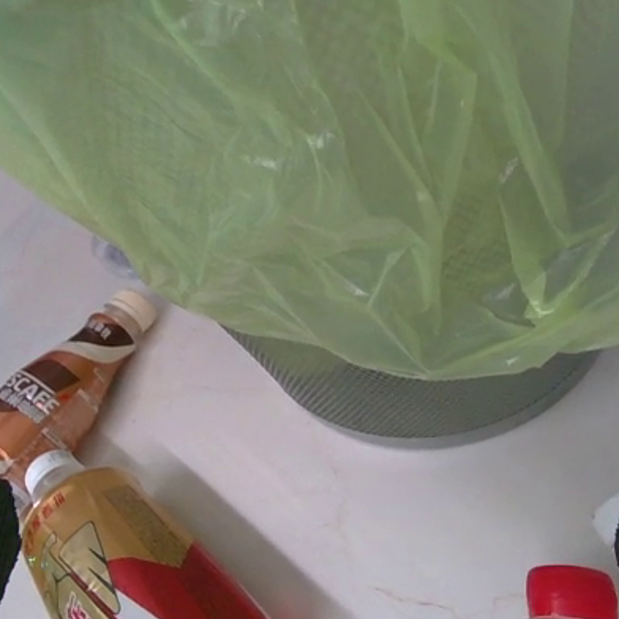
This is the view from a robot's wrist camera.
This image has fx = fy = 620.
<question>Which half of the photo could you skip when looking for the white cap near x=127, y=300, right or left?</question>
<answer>right</answer>
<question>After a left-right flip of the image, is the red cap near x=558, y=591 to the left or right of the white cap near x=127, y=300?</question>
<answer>left</answer>
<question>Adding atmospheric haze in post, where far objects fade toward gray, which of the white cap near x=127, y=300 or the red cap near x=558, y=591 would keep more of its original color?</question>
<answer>the red cap</answer>
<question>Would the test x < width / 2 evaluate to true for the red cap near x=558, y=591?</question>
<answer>no</answer>
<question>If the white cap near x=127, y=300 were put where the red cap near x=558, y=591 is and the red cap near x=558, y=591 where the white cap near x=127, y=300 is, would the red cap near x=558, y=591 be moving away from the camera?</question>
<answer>yes</answer>
